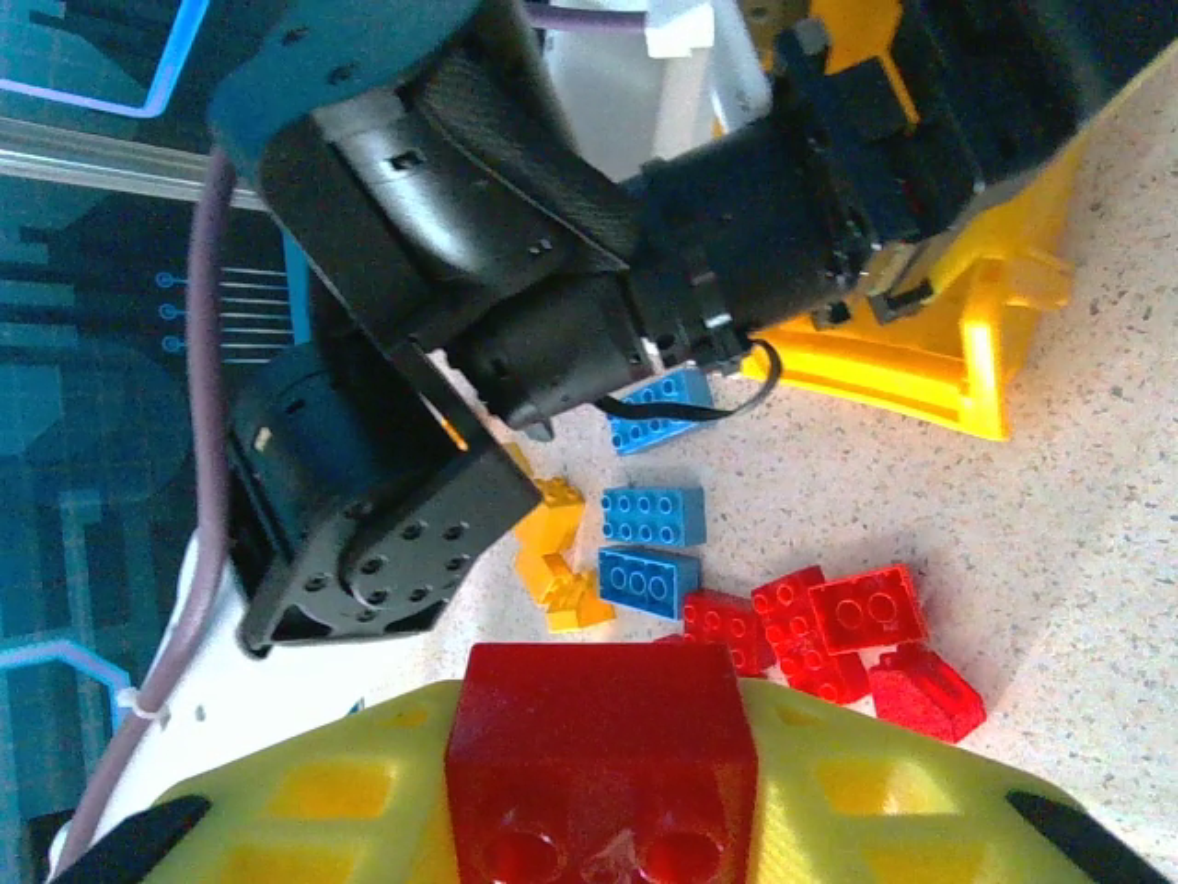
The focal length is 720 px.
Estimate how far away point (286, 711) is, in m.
0.216
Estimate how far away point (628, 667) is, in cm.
8.5
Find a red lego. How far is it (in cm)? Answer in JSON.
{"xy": [602, 759], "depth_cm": 7.2}
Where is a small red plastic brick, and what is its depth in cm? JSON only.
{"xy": [866, 608], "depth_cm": 31.3}
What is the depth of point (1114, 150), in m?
0.254
